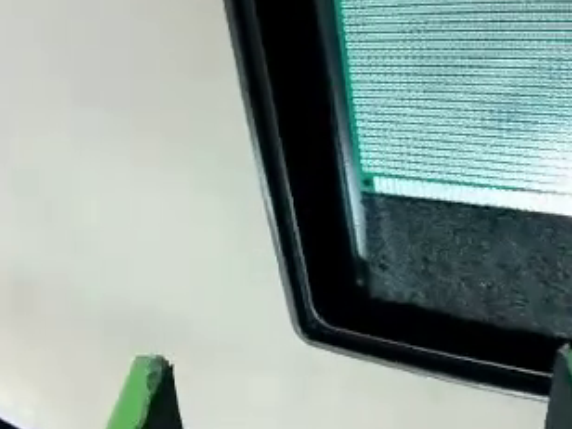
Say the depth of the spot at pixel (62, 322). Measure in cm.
Its depth is about 45.1 cm.
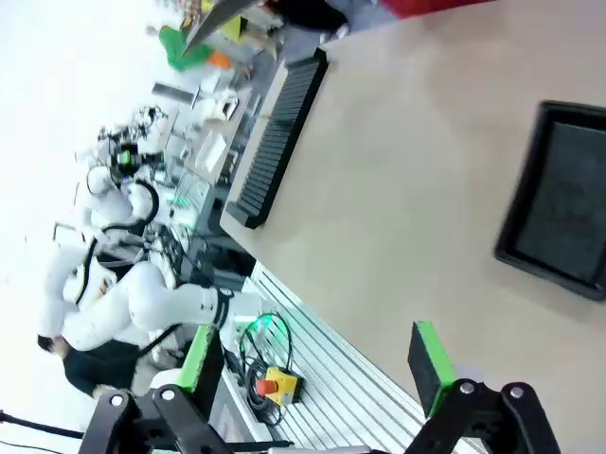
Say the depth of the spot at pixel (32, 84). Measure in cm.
Its depth is about 339.6 cm.
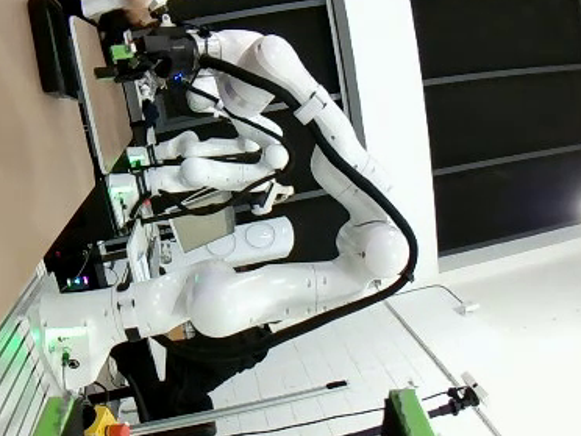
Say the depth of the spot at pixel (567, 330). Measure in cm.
Its depth is about 442.5 cm.
